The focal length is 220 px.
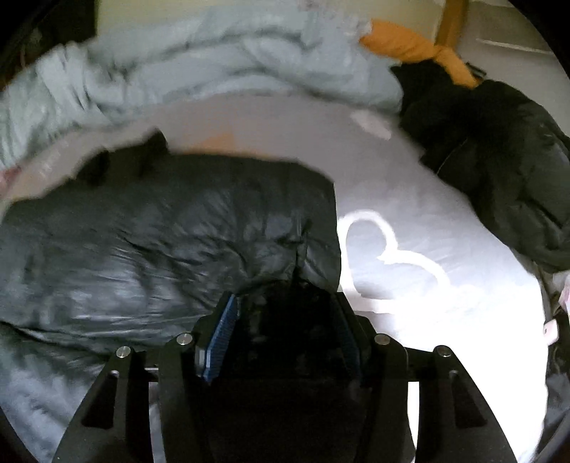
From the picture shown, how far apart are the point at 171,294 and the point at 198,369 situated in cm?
9.0

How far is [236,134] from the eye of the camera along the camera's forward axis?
319 millimetres

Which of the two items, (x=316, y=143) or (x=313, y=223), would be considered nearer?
(x=313, y=223)

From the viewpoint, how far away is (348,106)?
17.15 inches

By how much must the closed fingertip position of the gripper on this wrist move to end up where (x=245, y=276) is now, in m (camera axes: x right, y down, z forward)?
(-0.029, -0.011, 0.022)

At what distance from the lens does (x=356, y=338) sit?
0.077 m

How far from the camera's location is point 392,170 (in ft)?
0.964

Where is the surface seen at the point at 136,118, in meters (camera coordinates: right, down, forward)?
(-0.318, -0.261, 0.336)

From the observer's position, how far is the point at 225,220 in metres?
0.165

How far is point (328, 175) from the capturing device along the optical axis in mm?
269

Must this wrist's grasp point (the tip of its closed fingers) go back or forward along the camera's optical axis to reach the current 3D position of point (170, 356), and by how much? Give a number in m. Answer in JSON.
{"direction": "back", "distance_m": 0.066}

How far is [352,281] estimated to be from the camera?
7.25 inches

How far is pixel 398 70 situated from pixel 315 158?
0.518 meters

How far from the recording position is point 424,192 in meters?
0.270

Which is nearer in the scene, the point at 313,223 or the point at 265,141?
the point at 313,223

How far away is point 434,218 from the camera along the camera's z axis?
0.238 m

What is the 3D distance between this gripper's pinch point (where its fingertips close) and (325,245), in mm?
57

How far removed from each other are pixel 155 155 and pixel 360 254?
26.6cm

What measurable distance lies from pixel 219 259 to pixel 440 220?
10.66 inches

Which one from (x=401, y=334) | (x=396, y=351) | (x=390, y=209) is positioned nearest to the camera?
(x=396, y=351)

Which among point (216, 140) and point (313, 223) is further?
point (216, 140)

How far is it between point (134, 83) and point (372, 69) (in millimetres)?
563

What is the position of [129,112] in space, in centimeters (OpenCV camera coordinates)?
(-33.1, -27.4, 32.0)

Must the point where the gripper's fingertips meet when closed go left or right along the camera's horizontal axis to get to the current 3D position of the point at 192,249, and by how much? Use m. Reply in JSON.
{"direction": "left", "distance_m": 0.070}

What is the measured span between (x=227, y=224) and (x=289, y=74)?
16.97 inches

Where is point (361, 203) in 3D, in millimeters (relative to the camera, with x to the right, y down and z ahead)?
(90, -43, 242)

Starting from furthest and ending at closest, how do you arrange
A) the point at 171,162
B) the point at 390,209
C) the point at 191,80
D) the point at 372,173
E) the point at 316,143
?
the point at 191,80 → the point at 316,143 → the point at 372,173 → the point at 390,209 → the point at 171,162
